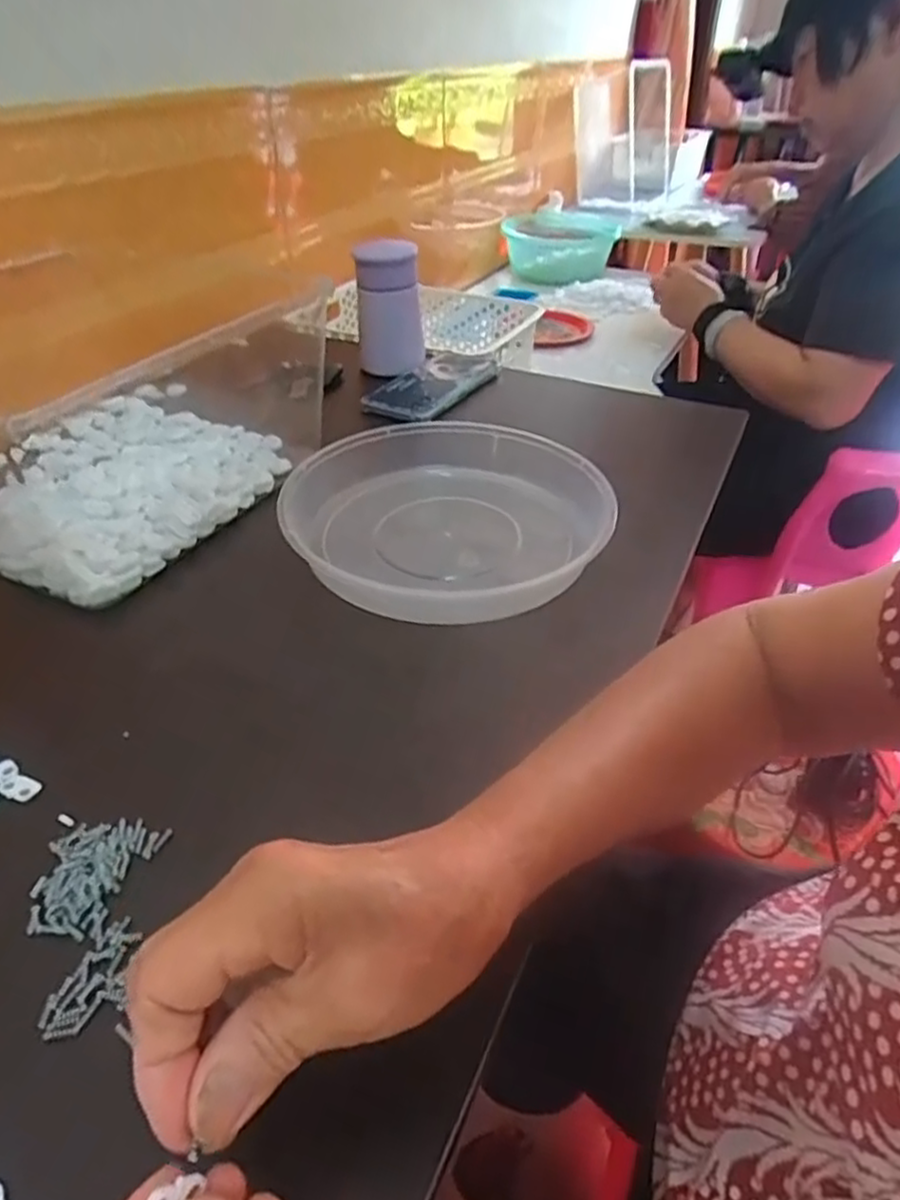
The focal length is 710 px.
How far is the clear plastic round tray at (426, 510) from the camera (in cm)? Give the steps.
Endpoints: (277, 523), (616, 523)
Actual size ≈ 24.6 cm
Size in pixels = 616 - 277 = 339 px
Distance = focal length · actual size / size in pixels = 710 · 24.6 / 339 = 51.5 cm
